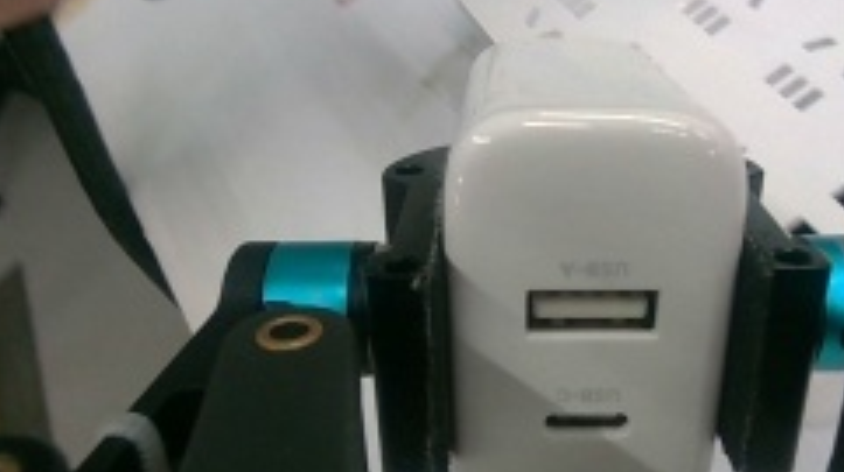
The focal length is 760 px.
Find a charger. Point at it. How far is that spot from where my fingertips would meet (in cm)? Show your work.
Where the fingertips would meet: pixel (563, 295), depth ~ 11.2 cm
Charger: pixel (593, 190), depth ~ 8.6 cm
Ahead = object depth - fingertip depth = 8.6 - 11.2 = -2.6 cm
Right of the fingertips ~ 0.1 cm
Down from the fingertips ~ -1.3 cm
Distance = sqrt(ahead**2 + right**2 + down**2) = sqrt((-2.6)**2 + 0.1**2 + (-1.3)**2) = 2.9 cm
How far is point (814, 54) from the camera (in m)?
0.213
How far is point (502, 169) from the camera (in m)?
0.085
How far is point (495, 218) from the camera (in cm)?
8.8
